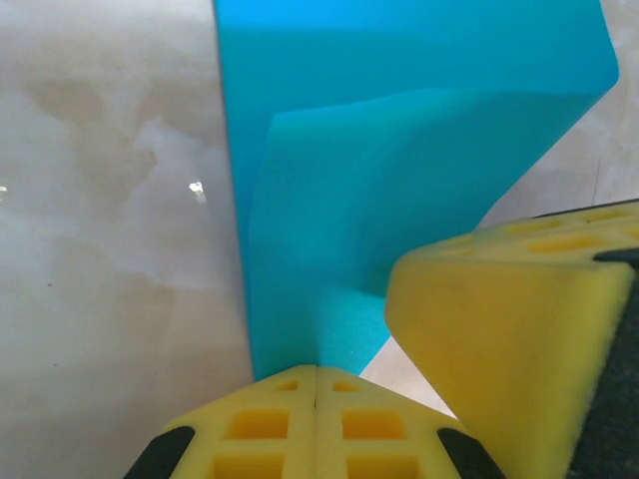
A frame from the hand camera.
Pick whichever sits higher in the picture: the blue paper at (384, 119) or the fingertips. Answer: In the picture, the blue paper at (384, 119) appears higher than the fingertips.
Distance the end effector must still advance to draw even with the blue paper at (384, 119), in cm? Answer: About 2.6 cm along the axis.
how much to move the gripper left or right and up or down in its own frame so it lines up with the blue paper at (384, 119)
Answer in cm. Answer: It's 1.6 cm right and 5.8 cm up in the gripper's frame.
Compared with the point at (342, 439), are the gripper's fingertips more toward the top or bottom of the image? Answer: The gripper's fingertips are closer to the top edge than the point at (342, 439).
